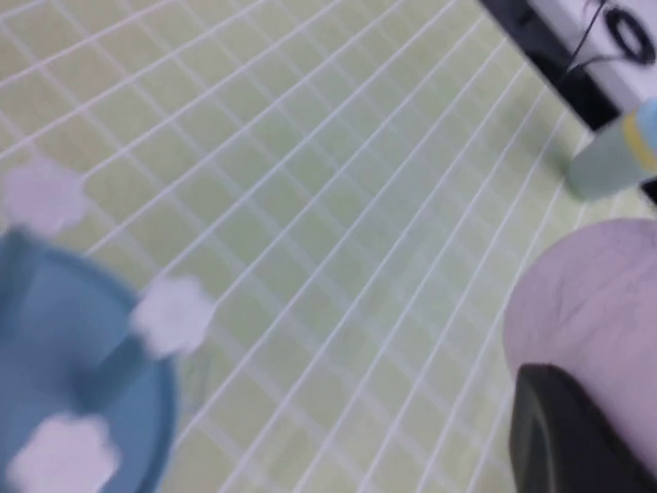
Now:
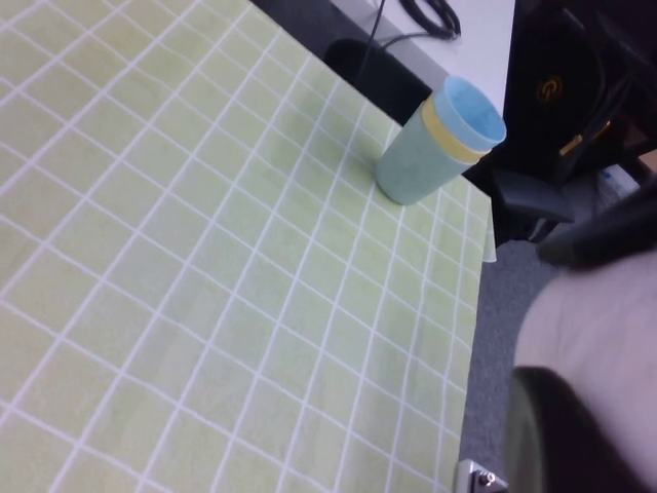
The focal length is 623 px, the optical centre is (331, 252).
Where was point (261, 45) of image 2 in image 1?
[489, 49]
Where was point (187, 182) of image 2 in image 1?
[429, 146]
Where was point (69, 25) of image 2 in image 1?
[363, 14]
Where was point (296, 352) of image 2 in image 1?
[490, 289]
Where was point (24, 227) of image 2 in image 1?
[331, 154]
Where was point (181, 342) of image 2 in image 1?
[417, 257]
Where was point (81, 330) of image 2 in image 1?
[360, 231]
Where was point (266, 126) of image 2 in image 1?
[487, 115]
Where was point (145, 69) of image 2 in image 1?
[408, 55]
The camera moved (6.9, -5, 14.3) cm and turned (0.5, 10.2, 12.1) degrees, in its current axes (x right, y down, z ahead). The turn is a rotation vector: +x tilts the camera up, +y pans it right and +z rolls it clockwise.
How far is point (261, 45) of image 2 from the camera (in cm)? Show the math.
In image 1: (489, 49)
Lens distortion: small
Corrected for the turn = (489, 49) rotated by (-0.5, -10.2, -12.1) degrees = (332, 43)
Parallax in x = 332 - 261 = 71 px
Pixels from centre = 332 - 331 = 1 px
Depth = (focal length · move right - pixels from centre · move ahead) / parallax = (623 · 6.9 - 1 · 14.3) / 71 = (4298.7 - 14.3) / 71 = 4284.4 / 71 = 60.3 cm
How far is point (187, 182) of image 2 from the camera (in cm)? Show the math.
In image 1: (429, 146)
Lens distortion: small
Corrected for the turn = (429, 146) rotated by (-0.5, -10.2, -12.1) degrees = (295, 146)
Parallax in x = 295 - 187 = 108 px
Pixels from centre = 295 - 331 = -36 px
Depth = (focal length · move right - pixels from centre · move ahead) / parallax = (623 · 6.9 - (-36) · 14.3) / 108 = (4298.7 - (-514.8)) / 108 = 4813.5 / 108 = 44.6 cm
